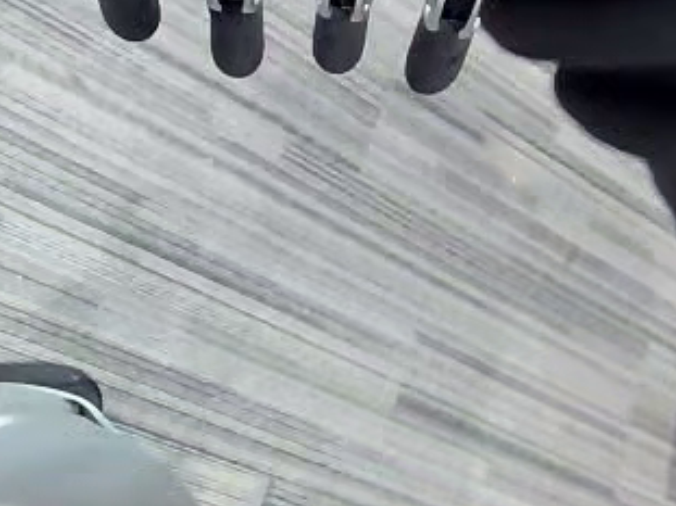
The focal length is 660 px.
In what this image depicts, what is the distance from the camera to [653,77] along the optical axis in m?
0.068

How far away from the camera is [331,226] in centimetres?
63.4

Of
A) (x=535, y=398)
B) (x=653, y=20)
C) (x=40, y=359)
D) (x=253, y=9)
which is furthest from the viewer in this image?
(x=535, y=398)

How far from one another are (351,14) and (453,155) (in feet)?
1.781

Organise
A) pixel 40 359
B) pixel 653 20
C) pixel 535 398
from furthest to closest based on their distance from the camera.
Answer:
pixel 535 398, pixel 40 359, pixel 653 20

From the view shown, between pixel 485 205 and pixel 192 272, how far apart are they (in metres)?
0.323

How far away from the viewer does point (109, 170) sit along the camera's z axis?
556mm

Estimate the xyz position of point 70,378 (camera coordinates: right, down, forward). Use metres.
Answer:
(-0.204, 0.094, 0.522)

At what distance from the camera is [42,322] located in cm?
52.6

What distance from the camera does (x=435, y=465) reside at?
0.658 metres

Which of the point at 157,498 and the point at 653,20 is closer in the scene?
the point at 653,20

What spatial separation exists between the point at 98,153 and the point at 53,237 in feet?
0.258

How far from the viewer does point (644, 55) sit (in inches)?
2.55

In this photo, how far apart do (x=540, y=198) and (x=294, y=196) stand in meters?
0.296

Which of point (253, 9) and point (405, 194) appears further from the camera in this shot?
point (405, 194)

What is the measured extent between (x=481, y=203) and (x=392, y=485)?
0.297 m

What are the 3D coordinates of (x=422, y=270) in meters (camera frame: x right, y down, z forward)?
(0.087, 0.016, 0.670)

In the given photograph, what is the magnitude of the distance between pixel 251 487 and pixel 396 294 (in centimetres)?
21.7

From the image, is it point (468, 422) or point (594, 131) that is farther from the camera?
point (468, 422)

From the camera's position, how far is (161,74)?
581 mm

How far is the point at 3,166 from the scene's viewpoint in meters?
0.524

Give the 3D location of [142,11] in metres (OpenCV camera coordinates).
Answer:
(-0.051, -0.063, 0.167)

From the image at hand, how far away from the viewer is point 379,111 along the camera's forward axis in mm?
668
